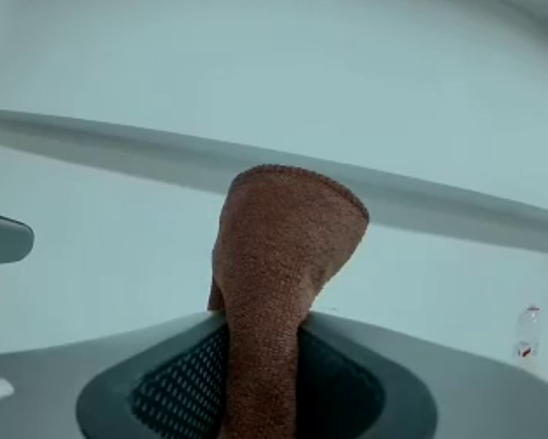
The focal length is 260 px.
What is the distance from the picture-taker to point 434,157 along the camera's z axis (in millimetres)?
872

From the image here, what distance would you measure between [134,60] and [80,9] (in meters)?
0.70

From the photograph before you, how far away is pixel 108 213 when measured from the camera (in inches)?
37.09

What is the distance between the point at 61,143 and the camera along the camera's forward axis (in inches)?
39.04

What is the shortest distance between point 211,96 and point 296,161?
1.314 feet

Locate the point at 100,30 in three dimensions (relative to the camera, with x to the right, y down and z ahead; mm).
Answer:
(-877, -919, 957)

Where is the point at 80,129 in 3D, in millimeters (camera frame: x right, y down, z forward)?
(-855, -375, 954)

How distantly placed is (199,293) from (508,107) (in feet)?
5.24

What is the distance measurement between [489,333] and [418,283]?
428 millimetres

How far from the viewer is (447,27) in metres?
1.03

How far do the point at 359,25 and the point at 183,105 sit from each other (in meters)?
0.89

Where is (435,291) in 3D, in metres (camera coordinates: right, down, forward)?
(0.623, 0.292, 0.927)

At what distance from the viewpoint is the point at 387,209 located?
978mm

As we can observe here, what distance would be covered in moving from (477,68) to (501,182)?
1.987 feet

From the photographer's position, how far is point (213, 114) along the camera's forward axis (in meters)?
0.88

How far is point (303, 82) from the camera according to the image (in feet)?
3.00

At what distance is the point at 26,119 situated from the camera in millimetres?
923

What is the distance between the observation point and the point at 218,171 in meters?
0.99
